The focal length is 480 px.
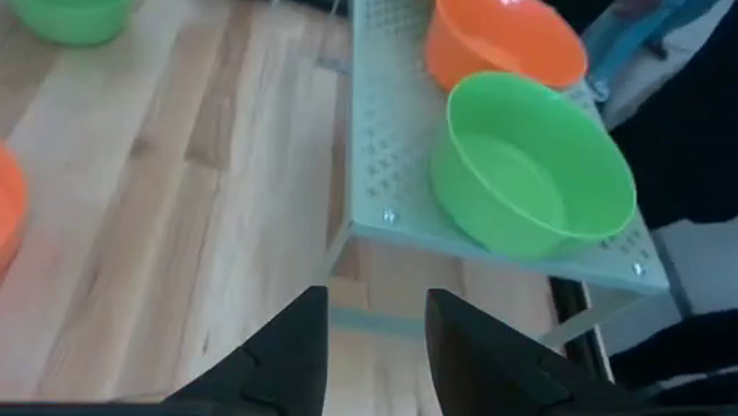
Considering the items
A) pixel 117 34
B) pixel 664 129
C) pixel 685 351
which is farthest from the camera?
pixel 685 351

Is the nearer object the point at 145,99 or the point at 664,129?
the point at 145,99

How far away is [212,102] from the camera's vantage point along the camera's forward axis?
1.489ft

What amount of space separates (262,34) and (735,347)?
3.999 ft

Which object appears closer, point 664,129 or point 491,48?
point 491,48

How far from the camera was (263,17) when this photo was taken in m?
0.562

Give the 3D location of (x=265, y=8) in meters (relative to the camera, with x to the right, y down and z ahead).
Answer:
(-0.124, -0.238, 0.571)

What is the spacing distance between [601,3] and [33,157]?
1.233m

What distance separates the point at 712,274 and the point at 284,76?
5.897 feet

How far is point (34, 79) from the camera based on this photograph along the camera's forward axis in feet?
1.300

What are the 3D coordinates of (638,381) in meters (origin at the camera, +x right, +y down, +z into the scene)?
(0.727, 0.470, 1.335)

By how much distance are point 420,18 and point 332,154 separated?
0.479ft

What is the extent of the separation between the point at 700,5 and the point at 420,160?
9.337 ft

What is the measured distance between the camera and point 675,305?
157.3cm

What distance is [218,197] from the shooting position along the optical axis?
0.395m

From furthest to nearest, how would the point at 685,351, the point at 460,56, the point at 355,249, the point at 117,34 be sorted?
the point at 685,351
the point at 117,34
the point at 355,249
the point at 460,56

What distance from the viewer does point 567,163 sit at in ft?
1.043

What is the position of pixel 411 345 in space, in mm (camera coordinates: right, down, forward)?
(33, 109, 381)

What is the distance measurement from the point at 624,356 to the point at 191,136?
1.363 meters

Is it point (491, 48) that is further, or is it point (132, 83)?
point (132, 83)

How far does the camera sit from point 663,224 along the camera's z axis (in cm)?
103.5

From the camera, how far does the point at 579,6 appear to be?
1213 millimetres

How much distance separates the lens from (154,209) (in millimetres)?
367
